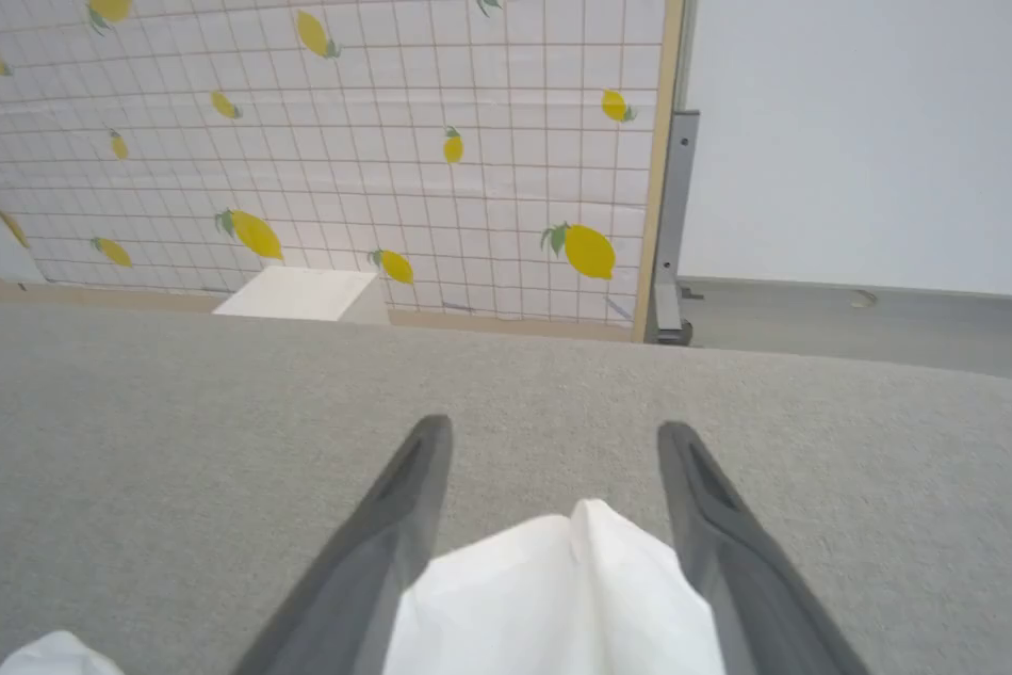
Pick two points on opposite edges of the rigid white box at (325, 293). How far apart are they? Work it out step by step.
Real size ≈ 24.9 cm
Endpoints: (239, 289), (381, 297)
Apparent size = sqrt((381 - 239)^2 + (297 - 289)^2) = 142 px
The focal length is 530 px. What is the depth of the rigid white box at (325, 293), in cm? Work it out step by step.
Distance from the camera = focal length * real size / apparent size = 530 * 24.9 / 142 = 92.9 cm
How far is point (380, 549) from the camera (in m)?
0.077
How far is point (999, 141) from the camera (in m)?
0.795
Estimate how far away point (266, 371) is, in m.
0.348
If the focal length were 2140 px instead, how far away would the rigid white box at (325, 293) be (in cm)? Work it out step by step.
Distance from the camera = focal length * real size / apparent size = 2140 * 24.9 / 142 = 375.3 cm
